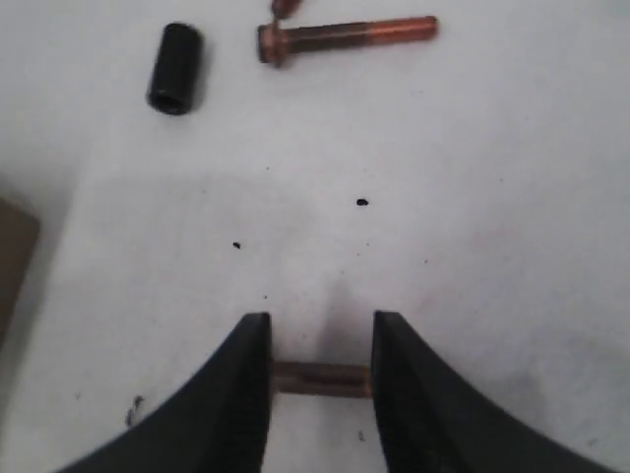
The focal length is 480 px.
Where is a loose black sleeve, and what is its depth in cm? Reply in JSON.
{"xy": [175, 66], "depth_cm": 21.3}
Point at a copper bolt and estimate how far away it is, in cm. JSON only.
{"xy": [321, 376], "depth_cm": 16.6}
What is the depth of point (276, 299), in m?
0.186
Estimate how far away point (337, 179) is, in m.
0.200
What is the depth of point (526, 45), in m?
0.209
